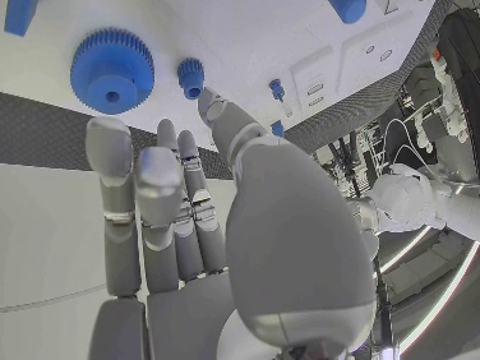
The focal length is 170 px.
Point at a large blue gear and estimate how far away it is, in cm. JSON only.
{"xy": [112, 70], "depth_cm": 8.4}
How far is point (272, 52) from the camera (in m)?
0.15
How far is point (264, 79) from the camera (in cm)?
18.0
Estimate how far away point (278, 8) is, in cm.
10.1
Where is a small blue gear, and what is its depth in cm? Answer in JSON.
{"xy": [190, 73], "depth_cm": 12.1}
